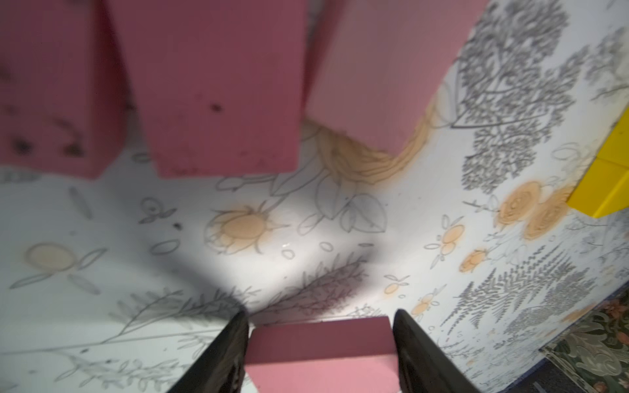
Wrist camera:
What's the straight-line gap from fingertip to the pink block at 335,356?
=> 1.4 cm
